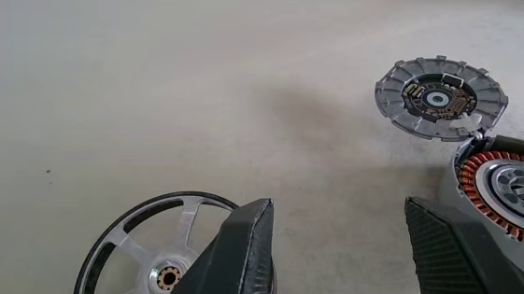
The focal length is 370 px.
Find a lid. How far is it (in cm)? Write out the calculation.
Location: (441, 98)
Edges: (379, 81), (500, 116)
Span in pixels = √((500 − 379)² + (116 − 81)²) = 126 px
Physical span ≈ 8.6 cm
Depth = focal length × physical span / span in pixels = 370 × 8.6 / 126 = 25.3 cm
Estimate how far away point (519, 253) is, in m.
0.186
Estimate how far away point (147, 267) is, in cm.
14.8
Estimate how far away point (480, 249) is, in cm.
7.2
